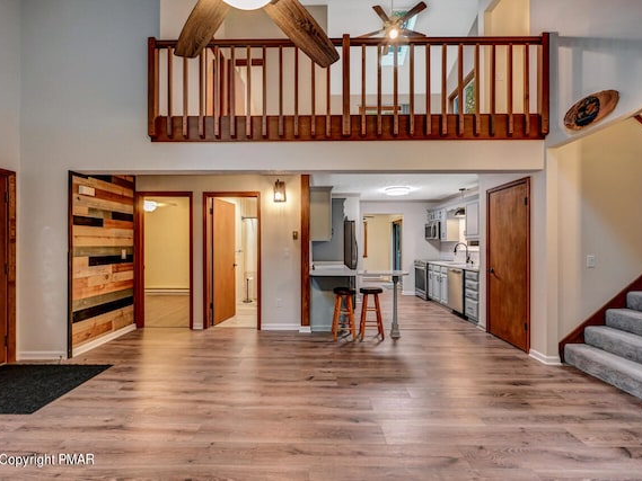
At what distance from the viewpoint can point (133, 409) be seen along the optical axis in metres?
2.65

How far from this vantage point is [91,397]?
9.36 feet

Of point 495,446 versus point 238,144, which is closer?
point 495,446

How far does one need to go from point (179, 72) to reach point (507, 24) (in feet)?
14.4

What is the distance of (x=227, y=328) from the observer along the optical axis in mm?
5170

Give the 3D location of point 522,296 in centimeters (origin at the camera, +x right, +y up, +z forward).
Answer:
(231, -65, 409)

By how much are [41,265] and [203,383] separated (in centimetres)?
228

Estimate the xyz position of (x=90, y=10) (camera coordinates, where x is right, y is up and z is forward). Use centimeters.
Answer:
(-250, 250, 377)

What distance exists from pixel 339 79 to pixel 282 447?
731cm

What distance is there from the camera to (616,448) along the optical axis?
7.24ft

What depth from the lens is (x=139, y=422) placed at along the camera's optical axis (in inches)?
96.3

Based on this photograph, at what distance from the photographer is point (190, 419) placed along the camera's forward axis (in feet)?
8.21

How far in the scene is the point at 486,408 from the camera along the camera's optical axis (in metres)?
2.72

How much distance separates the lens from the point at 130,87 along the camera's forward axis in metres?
3.71

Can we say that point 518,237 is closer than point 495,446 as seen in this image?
No

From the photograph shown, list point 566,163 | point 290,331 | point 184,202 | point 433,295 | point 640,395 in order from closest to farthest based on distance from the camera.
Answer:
point 640,395 < point 566,163 < point 290,331 < point 433,295 < point 184,202

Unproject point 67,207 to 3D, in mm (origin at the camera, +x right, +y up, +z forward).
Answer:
(-2758, 355, 3763)

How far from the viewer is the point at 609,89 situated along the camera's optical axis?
2.94m

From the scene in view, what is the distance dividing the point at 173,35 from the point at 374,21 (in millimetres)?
4313

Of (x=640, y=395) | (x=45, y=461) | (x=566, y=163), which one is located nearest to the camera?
(x=45, y=461)

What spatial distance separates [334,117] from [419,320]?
3.68 m

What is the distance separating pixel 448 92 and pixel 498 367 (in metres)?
5.77

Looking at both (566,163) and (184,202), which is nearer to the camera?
(566,163)
